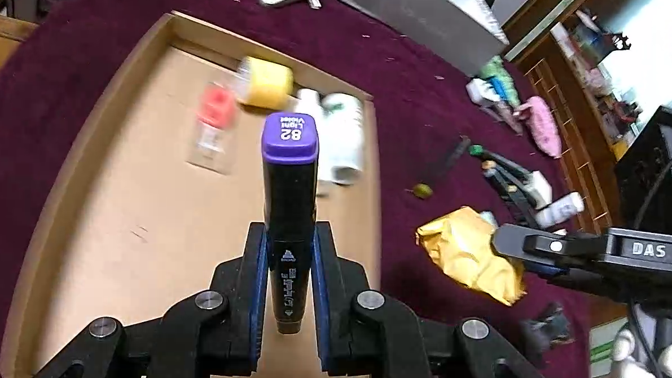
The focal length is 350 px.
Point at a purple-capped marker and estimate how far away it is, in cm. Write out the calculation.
Pixel: (290, 211)
Opposite edges: (266, 223), (315, 223)
Size in the image = 315 - 266 = 49 px
Real size ≈ 1.3 cm
Distance = focal length × real size / size in the image = 350 × 1.3 / 49 = 9.3 cm
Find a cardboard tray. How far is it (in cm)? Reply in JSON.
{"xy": [149, 216], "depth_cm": 21.4}
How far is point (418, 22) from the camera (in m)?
0.476
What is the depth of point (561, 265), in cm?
15.0
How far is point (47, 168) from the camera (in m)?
0.194
